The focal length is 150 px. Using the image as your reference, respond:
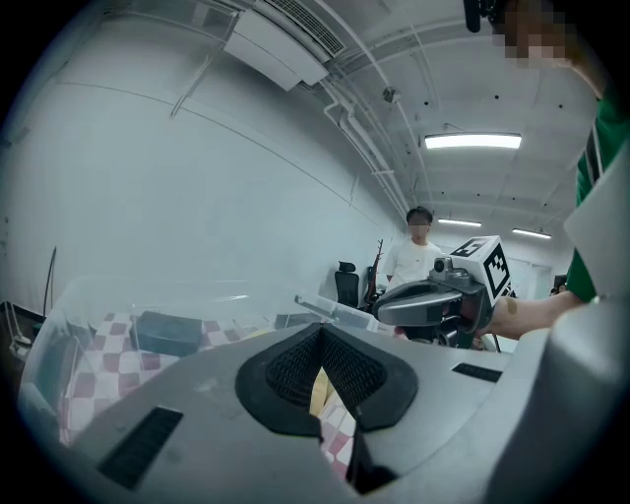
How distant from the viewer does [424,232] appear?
1.062m

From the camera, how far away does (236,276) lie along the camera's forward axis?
4.574ft

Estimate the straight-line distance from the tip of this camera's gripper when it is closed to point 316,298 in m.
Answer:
0.425

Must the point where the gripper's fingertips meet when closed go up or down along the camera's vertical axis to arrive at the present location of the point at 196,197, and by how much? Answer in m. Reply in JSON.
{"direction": "up", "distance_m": 0.511}

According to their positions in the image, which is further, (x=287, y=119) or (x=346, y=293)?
(x=346, y=293)

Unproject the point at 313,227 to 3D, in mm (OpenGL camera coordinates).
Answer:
(-53, 319, -2015)

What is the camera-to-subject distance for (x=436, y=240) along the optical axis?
4136mm

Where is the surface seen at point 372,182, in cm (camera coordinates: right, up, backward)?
(120.2, 149.9, -297.3)

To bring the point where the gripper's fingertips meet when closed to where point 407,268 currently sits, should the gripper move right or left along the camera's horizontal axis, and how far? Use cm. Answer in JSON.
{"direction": "right", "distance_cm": 75.5}

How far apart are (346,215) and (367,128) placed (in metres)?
1.585

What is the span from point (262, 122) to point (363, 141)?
1.348 m

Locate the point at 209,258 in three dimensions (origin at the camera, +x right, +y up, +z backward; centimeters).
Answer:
(-98.8, -6.7, -118.4)

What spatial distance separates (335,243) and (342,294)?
0.821m

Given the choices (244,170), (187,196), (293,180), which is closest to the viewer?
(187,196)

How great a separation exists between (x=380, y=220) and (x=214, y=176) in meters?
3.447

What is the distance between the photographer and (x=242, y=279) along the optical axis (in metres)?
1.446

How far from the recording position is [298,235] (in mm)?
1869

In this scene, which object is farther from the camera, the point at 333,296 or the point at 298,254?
the point at 333,296

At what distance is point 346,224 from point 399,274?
4.962 feet

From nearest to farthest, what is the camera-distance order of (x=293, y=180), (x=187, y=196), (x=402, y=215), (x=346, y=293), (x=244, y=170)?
(x=187, y=196) < (x=244, y=170) < (x=293, y=180) < (x=346, y=293) < (x=402, y=215)

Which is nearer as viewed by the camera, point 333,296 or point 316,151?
point 316,151

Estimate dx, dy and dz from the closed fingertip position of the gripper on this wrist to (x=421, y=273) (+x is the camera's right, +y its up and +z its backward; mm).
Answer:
(866, -132, -983)

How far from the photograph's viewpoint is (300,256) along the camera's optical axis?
1.946 meters

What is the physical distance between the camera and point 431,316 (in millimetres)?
140

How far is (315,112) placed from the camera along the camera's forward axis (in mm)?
1657

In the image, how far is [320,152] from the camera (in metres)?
1.867

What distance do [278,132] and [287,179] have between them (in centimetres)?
56.7
